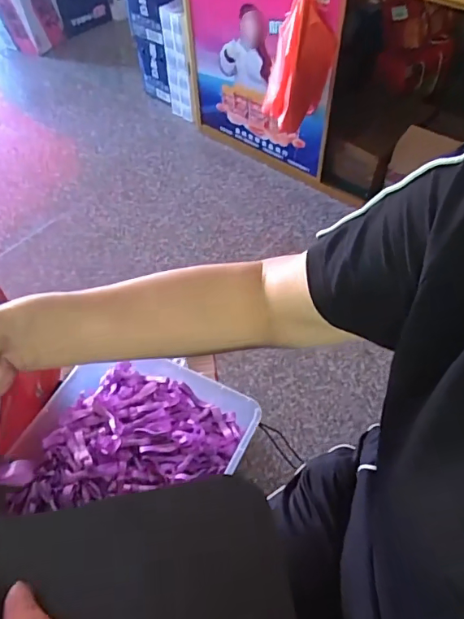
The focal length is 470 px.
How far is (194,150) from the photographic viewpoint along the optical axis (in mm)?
1822

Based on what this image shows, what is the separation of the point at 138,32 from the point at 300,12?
0.93 m

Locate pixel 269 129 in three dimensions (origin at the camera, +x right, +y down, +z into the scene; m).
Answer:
(0.134, -0.644, 1.645)

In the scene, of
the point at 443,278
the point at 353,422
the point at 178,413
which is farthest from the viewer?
the point at 353,422

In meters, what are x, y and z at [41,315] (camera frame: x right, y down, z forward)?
(-0.137, 0.004, 0.345)

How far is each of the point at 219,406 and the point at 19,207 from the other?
126.6cm

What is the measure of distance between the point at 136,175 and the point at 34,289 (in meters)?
0.62

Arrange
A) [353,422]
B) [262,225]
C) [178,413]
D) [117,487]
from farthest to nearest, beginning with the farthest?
[262,225]
[353,422]
[178,413]
[117,487]

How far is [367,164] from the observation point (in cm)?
166.6

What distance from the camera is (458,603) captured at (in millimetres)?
241

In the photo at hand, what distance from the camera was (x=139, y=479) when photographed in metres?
0.66

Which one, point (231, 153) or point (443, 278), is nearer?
point (443, 278)

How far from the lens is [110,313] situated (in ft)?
1.20

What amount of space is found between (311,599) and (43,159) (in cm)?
189.6

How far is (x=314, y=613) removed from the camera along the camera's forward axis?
0.42 meters

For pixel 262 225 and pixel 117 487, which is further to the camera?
pixel 262 225

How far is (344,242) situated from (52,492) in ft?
1.86

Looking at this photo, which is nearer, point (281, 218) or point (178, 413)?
point (178, 413)

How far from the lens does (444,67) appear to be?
198.0 centimetres

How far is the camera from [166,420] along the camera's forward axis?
725 millimetres

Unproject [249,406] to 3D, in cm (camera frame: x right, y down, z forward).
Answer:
(2.8, 14.5, 71.6)

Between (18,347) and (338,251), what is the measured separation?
0.763 ft

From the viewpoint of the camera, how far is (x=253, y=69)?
149.8cm
